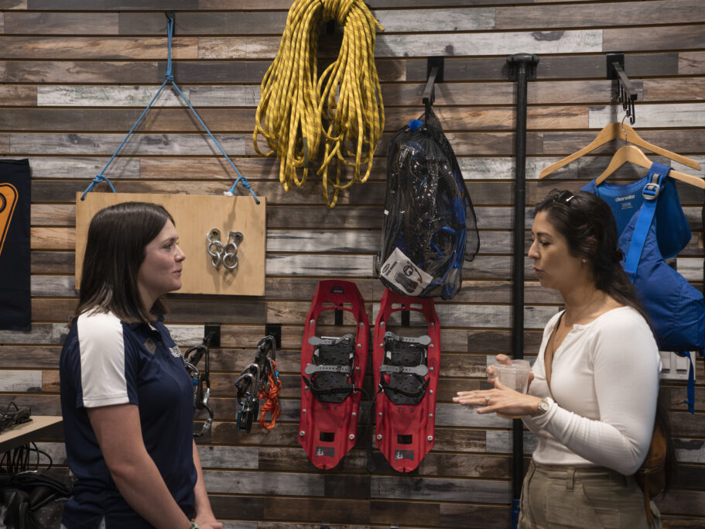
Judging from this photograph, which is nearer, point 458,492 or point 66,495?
point 66,495

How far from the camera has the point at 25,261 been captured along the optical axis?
2.99 m

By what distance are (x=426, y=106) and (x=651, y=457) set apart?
1741 millimetres

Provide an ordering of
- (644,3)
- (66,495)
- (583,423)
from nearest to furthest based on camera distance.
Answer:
(583,423), (66,495), (644,3)

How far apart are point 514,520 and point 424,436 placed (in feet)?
1.88

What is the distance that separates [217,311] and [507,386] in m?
1.70

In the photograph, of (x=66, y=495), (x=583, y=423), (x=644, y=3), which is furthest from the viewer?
(x=644, y=3)

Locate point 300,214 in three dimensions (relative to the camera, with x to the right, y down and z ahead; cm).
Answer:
(-25, -25, 288)

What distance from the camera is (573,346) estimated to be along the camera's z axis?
5.03 ft

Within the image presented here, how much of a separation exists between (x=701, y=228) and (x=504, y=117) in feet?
3.34

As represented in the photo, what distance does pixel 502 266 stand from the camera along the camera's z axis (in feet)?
9.13

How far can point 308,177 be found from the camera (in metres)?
2.88

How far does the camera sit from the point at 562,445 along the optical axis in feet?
5.05

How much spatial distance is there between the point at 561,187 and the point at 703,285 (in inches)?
29.9

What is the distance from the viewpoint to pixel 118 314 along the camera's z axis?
1449 mm

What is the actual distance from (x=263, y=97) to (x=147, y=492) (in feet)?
6.05

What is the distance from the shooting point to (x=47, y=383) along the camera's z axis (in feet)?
9.74

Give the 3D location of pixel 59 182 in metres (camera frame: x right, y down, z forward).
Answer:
(-1.47, -0.41, 2.99)

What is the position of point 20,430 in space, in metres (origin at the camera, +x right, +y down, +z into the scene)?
(-1.36, 0.68, 2.45)

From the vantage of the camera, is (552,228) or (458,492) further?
(458,492)

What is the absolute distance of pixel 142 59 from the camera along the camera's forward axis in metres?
2.94

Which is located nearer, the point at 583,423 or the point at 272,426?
the point at 583,423

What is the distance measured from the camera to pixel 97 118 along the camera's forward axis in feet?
9.74
